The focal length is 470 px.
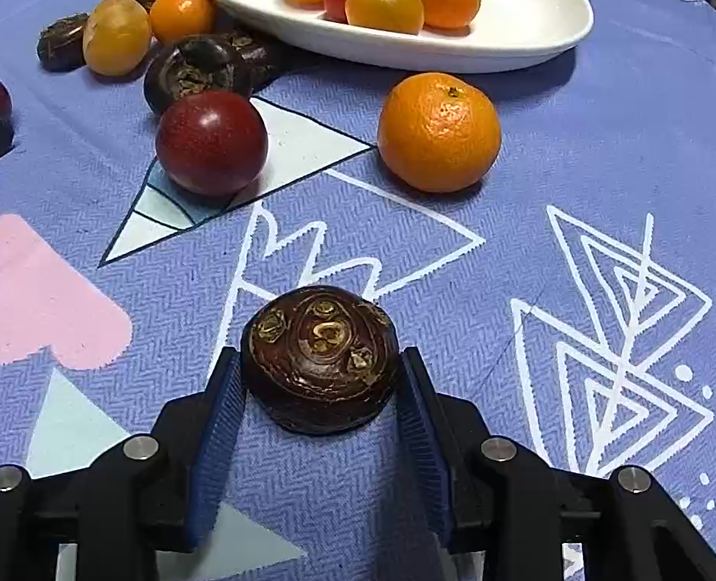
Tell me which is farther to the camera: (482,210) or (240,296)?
(482,210)

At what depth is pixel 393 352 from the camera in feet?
0.39

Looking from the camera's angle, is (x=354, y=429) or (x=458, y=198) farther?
(x=458, y=198)

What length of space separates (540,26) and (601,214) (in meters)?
0.15

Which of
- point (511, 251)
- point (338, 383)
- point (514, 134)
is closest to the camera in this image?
point (338, 383)

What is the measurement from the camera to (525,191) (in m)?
0.18

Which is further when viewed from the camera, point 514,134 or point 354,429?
point 514,134

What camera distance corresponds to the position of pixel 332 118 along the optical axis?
191mm

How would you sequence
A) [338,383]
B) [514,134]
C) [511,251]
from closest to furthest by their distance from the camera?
[338,383], [511,251], [514,134]

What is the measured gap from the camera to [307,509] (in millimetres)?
109

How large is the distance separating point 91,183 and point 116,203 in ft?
0.06

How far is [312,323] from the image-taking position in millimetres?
115

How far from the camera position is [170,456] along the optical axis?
0.08 m

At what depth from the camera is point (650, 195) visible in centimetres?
18.7

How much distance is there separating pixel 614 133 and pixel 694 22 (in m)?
0.33

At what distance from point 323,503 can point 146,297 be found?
0.268 feet

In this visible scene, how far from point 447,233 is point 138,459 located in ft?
0.41

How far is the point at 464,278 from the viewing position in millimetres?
153

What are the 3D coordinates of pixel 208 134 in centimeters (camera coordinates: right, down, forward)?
(-4.7, -4.9, 13.6)

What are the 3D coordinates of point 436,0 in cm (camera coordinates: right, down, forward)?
(4.4, -14.9, 20.8)

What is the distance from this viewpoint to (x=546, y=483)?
0.232 feet

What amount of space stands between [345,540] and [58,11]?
14.00 inches

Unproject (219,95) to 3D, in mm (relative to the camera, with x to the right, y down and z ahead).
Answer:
(-46, -65, 142)
